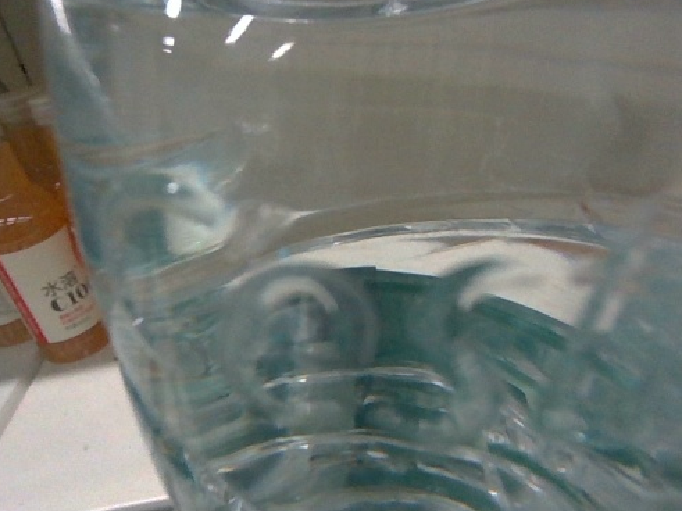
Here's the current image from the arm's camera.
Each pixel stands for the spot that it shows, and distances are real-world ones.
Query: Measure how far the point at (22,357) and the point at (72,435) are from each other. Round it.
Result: roughly 0.12 m
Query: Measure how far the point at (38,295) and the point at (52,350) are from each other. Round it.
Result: roughly 0.05 m
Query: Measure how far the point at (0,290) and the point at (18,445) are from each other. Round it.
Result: roughly 0.14 m
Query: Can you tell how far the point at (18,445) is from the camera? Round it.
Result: roughly 0.37 m
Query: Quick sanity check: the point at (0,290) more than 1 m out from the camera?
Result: no
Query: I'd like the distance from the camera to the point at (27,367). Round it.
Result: roughly 0.44 m
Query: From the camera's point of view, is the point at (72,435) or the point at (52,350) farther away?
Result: the point at (52,350)
